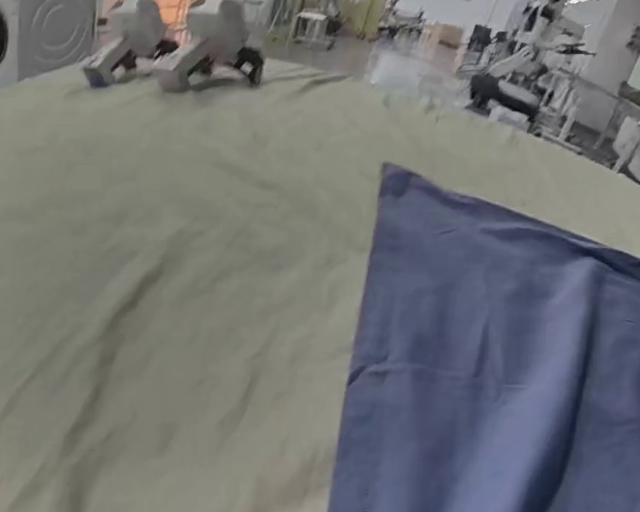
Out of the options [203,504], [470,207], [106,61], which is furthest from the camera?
[106,61]

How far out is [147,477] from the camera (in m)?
0.161

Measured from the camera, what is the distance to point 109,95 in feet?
2.167

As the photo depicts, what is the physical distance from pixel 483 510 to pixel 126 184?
15.45 inches

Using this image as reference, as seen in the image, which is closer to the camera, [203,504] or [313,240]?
[203,504]

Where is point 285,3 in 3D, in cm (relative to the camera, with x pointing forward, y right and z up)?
(570.6, -67.9, 379.0)

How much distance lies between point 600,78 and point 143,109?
576.2 centimetres

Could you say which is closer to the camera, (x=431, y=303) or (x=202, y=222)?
(x=431, y=303)

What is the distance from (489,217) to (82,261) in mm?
377

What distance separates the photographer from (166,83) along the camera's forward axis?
2.274 ft

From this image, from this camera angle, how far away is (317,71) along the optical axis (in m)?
1.003

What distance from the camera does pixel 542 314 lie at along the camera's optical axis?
11.52 inches

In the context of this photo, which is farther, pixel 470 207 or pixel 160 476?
pixel 470 207

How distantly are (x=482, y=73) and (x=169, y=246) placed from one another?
418.8 centimetres

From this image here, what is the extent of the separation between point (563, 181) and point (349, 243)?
1.760ft

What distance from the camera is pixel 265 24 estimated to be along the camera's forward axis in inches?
235.92

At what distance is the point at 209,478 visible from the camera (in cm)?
16.5

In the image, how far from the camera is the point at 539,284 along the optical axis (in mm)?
331

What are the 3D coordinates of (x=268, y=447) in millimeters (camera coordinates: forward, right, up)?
(181, -27, -87)

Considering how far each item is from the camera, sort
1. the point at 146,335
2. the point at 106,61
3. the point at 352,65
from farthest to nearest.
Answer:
the point at 352,65, the point at 106,61, the point at 146,335

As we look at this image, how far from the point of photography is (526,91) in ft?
11.734

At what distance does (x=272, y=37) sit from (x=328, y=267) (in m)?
5.790

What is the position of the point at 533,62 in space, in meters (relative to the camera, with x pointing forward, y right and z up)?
(3.503, 1.902, 1.990)
